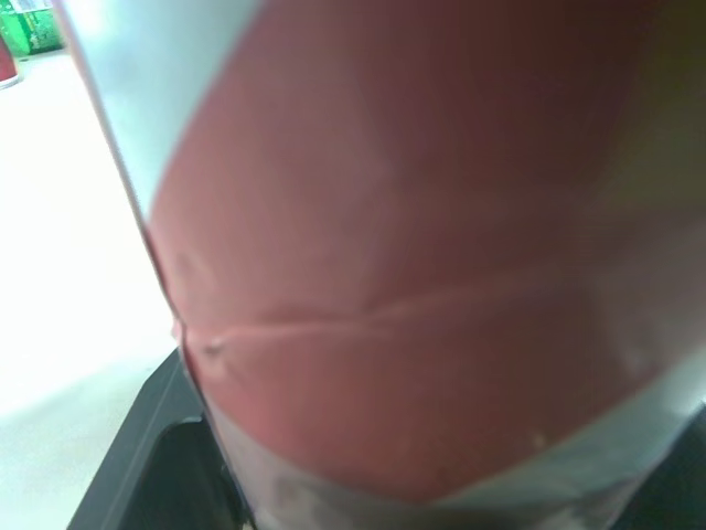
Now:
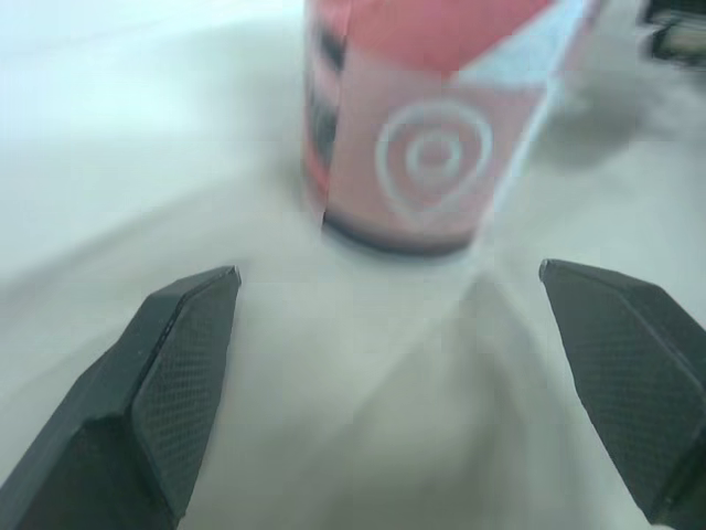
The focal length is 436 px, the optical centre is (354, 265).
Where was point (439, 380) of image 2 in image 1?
out of view
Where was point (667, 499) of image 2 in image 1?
on the gripper
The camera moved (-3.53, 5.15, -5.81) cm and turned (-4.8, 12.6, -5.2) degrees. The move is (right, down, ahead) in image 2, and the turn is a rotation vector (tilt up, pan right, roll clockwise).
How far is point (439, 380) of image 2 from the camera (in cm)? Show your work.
In image 1: out of view, so can't triangulate
Estimated depth ≈ 10.2 cm
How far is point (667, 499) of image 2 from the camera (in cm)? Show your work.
In image 1: it moves with the camera, so can't triangulate
Estimated depth ≈ 6.2 cm
